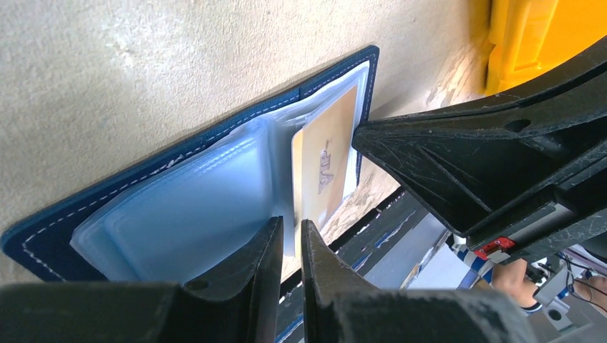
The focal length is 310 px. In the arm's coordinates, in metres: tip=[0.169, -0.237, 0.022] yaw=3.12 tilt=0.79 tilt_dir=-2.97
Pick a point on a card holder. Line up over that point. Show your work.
Card holder: at (142, 253)
Going straight down, the gripper lands at: (279, 214)
Gap right in the picture ≈ -0.060 m
Gap up in the picture ≈ 0.024 m (measured parallel to the ground, though from here the point appears below the landing spot)
Picture right, in the arm's axes = (cos(yaw), sin(yaw)) = (cos(3.12), sin(3.12)) = (-1.000, 0.022)
Picture up, in the arm's axes = (-sin(yaw), cos(yaw)) = (-0.022, -1.000)
Move = gap right × picture right + gap up × picture up = -0.060 × (-1.000, 0.022) + 0.024 × (-0.022, -1.000) = (0.059, -0.025) m
Goal = tip + move = (0.169, -0.237) + (0.059, -0.025) = (0.228, -0.262) m
Length of the move = √(0.059² + (-0.025)²) = 0.064 m
Lined up before moving (within 0.02 m)? 0.064 ≥ 0.02, so no
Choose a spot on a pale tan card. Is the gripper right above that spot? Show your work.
Pale tan card: at (323, 139)
Going straight down, the gripper lands at: (279, 214)
Gap right in the picture ≈ 0.028 m
Gap up in the picture ≈ 0.032 m
Picture right, in the arm's axes = (cos(yaw), sin(yaw)) = (cos(3.12), sin(3.12)) = (-1.000, 0.022)
Picture up, in the arm's axes = (-sin(yaw), cos(yaw)) = (-0.022, -1.000)
Move = gap right × picture right + gap up × picture up = 0.028 × (-1.000, 0.022) + 0.032 × (-0.022, -1.000) = (-0.029, -0.031) m
Goal = tip + move = (0.169, -0.237) + (-0.029, -0.031) = (0.140, -0.268) m
Length of the move = √((-0.029)² + (-0.031)²) = 0.042 m
Lined up (within 0.02 m)? 0.042 ≥ 0.02, so no
